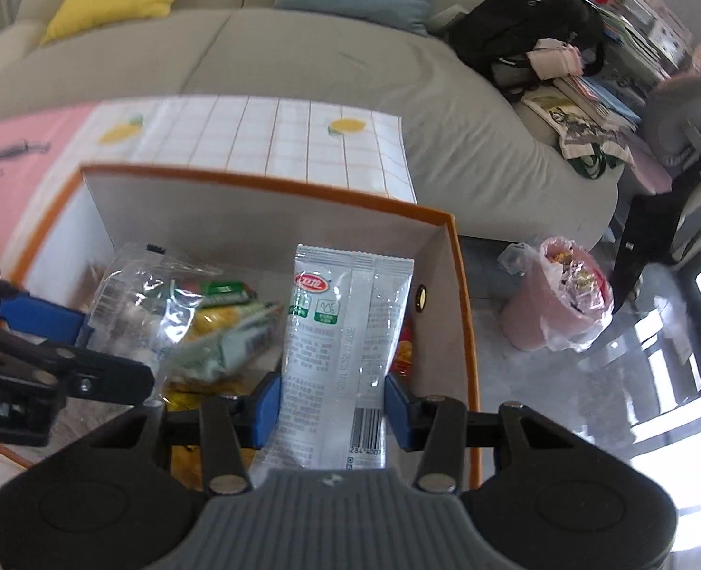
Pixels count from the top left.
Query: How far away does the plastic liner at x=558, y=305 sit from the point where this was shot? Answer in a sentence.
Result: The camera sees the plastic liner at x=558, y=305 at a depth of 63.1 centimeters.
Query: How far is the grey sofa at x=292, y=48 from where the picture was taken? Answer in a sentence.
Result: The distance from the camera to the grey sofa at x=292, y=48 is 60.3 centimeters.
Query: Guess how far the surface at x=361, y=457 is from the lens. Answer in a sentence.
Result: The distance between the camera and the surface at x=361, y=457 comes out to 12.6 centimeters.
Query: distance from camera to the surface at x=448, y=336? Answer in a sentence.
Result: Looking through the camera, the surface at x=448, y=336 is about 22.3 centimeters away.
